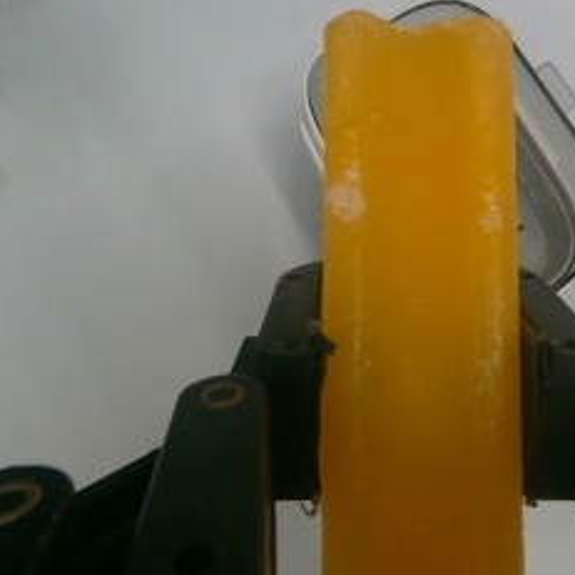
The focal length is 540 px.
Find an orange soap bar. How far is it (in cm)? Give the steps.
Location: (421, 402)
Edges: (324, 293), (516, 293)
Apparent size = 516 - 324 = 192 px
Real size: about 2.9 cm
Depth = focal length * real size / apparent size = 540 * 2.9 / 192 = 8.2 cm
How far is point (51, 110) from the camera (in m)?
0.254
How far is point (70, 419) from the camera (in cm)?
22.0
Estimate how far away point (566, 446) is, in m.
0.077
